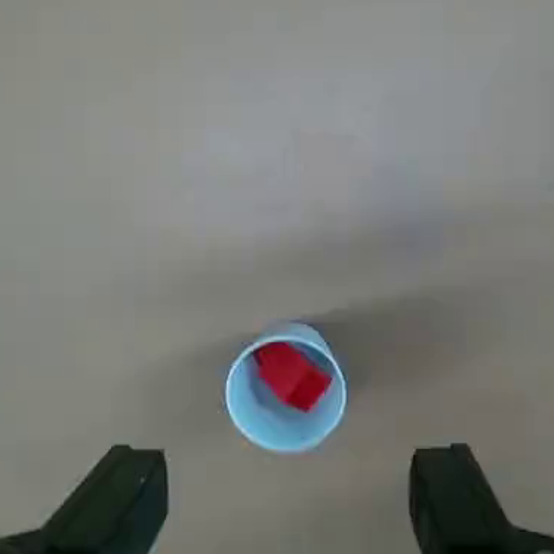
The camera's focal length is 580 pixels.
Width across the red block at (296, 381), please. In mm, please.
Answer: It measures about 32 mm.
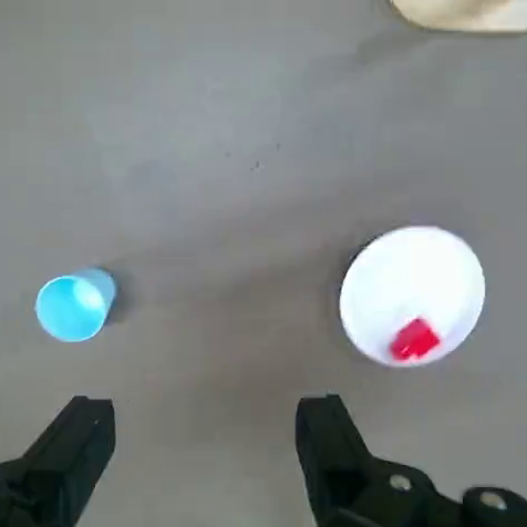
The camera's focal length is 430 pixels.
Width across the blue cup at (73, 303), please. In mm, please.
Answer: It measures about 89 mm.
